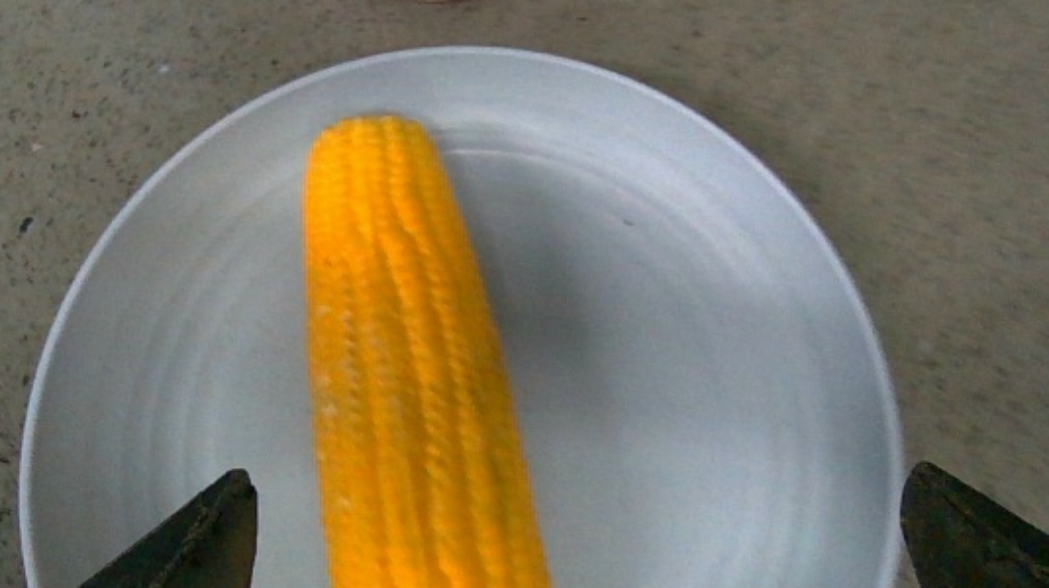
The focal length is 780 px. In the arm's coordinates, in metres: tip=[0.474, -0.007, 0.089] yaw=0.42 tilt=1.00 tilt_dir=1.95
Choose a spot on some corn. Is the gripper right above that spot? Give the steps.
Corn: at (426, 500)
Where the gripper would land: (523, 580)
Gap right in the picture ≈ -0.022 m
Gap up in the picture ≈ 0.015 m
Picture right, in the arm's axes = (cos(yaw), sin(yaw)) = (cos(0.42), sin(0.42)) = (0.913, 0.408)
Picture up, in the arm's axes = (-sin(yaw), cos(yaw)) = (-0.408, 0.913)
Move = gap right × picture right + gap up × picture up = -0.022 × (0.913, 0.408) + 0.015 × (-0.408, 0.913) = (-0.026, 0.005) m
New position = tip + move = (0.474, -0.007) + (-0.026, 0.005) = (0.448, -0.002) m
Length of the move = √((-0.026)² + 0.005²) = 0.026 m
Lined up (within 0.02 m)? 0.026 ≥ 0.02, so no
